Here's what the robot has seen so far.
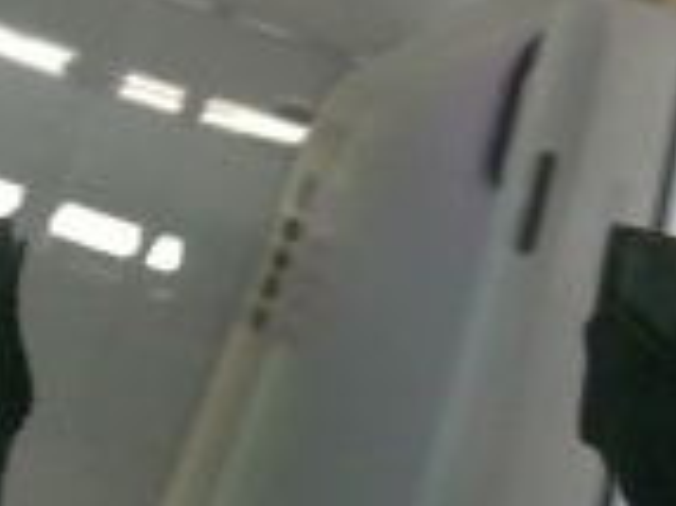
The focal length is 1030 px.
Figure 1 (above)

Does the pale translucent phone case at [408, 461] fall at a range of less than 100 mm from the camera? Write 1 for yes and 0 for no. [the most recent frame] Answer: 0
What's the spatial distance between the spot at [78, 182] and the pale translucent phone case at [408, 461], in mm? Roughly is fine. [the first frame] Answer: 87 mm.
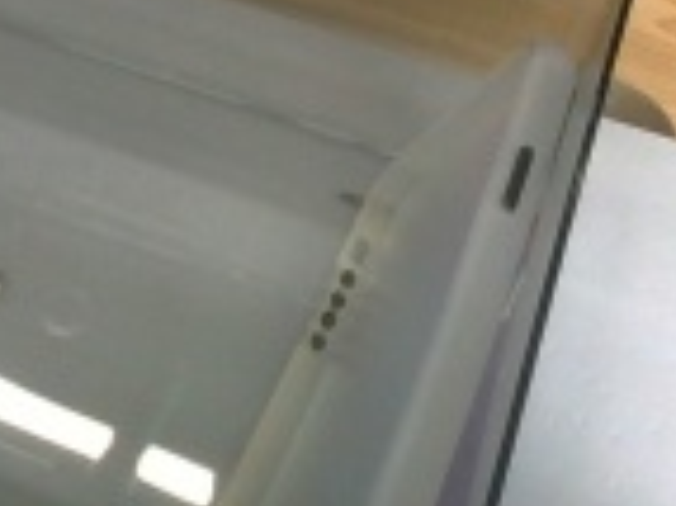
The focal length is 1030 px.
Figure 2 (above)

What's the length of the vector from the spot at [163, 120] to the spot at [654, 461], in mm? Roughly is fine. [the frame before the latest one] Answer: 150 mm.
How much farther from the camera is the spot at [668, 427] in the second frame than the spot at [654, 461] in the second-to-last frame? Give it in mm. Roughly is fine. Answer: 165 mm.
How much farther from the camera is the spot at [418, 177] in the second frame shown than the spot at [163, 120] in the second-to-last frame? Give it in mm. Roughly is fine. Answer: 69 mm.
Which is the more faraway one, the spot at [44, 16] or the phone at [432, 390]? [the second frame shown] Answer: The spot at [44, 16].
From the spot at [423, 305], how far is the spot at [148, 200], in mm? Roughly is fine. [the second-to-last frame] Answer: 60 mm.
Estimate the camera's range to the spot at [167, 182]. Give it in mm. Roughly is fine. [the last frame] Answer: 274 mm.
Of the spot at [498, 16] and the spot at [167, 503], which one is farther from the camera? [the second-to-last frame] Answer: The spot at [498, 16].
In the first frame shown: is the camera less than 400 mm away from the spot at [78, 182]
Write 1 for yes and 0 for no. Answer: 1
